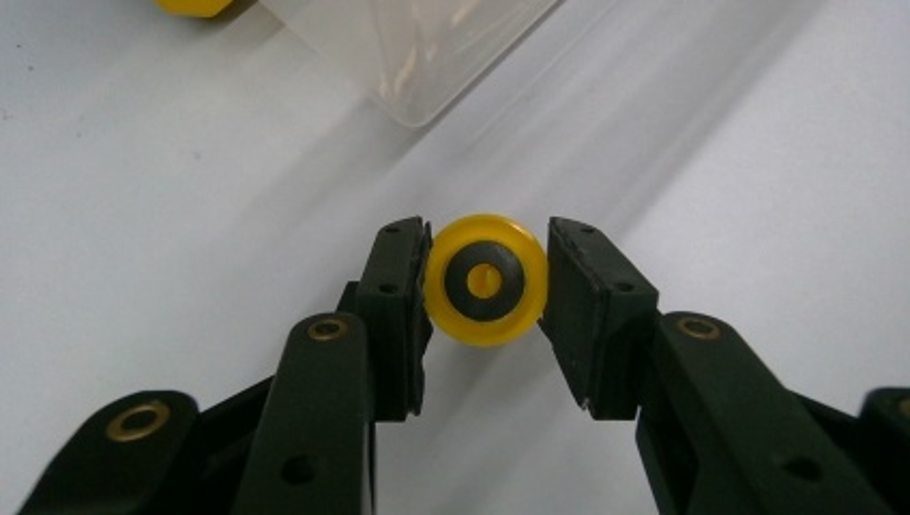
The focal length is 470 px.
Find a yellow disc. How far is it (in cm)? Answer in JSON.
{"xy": [483, 230], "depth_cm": 9.4}
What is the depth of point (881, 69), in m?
0.152
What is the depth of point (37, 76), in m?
0.164
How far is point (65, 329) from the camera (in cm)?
13.7
